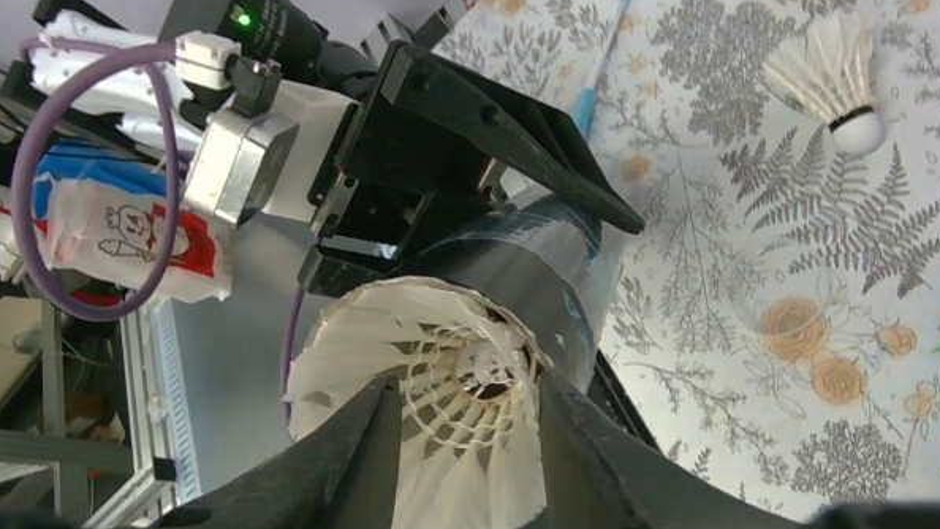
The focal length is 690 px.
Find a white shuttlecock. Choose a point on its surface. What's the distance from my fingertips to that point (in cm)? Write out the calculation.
Where the fingertips would meet: at (469, 382), depth: about 14.9 cm
White shuttlecock: at (413, 328), depth: about 15.8 cm
Ahead = object depth - fingertip depth = 15.8 - 14.9 = 0.9 cm
Right of the fingertips: about -1.3 cm
Down from the fingertips: about -1.1 cm
Straight-line distance = sqrt(ahead^2 + right^2 + down^2) = sqrt(0.9^2 + (-1.3)^2 + (-1.1)^2) = 1.9 cm
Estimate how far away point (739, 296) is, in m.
0.45
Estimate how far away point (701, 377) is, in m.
0.45
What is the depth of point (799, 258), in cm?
43.5
